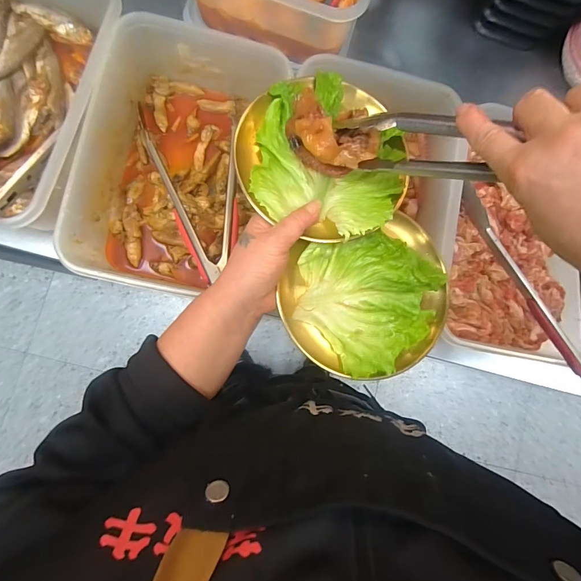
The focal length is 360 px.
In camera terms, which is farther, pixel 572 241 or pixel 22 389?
pixel 22 389

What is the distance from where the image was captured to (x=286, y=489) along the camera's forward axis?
209 millimetres

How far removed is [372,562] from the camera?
0.18 metres

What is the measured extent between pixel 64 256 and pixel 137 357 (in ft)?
0.51

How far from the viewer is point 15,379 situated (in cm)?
122.6

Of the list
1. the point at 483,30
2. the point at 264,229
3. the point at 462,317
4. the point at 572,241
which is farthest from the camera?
the point at 483,30

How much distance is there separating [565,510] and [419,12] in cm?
168.1

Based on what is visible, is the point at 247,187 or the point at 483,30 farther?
the point at 483,30

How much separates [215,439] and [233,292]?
115 mm

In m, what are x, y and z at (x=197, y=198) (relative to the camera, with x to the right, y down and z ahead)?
(-0.124, -0.123, 0.482)

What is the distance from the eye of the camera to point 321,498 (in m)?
0.20

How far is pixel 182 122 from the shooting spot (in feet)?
1.65

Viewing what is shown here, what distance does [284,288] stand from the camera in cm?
32.8

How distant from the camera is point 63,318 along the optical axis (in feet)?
4.07

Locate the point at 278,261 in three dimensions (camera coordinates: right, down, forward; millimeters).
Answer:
(-10, -25, 304)

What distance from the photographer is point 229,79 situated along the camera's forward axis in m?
0.49

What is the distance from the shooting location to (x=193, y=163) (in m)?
0.49

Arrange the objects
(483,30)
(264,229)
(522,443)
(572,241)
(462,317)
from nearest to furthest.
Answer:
(572,241)
(264,229)
(462,317)
(483,30)
(522,443)

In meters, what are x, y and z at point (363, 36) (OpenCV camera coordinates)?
(0.114, -0.394, 0.553)

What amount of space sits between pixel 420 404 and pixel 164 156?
3.971 ft

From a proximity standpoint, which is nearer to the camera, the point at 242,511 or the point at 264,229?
the point at 242,511

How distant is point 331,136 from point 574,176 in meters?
0.18

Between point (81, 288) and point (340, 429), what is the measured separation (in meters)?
1.24
